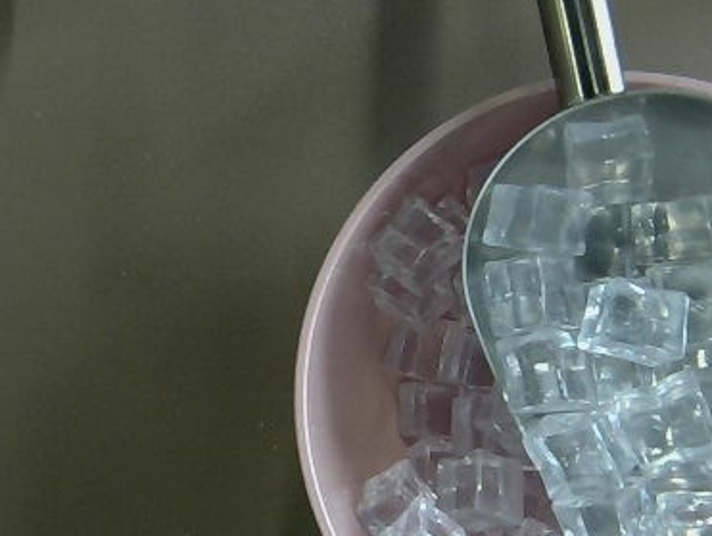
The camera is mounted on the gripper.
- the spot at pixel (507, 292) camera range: 28.3 centimetres
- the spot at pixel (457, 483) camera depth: 30.5 centimetres
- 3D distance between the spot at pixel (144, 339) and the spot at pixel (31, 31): 14.4 centimetres
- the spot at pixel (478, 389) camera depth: 31.2 centimetres
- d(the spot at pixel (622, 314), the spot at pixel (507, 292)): 3.4 centimetres
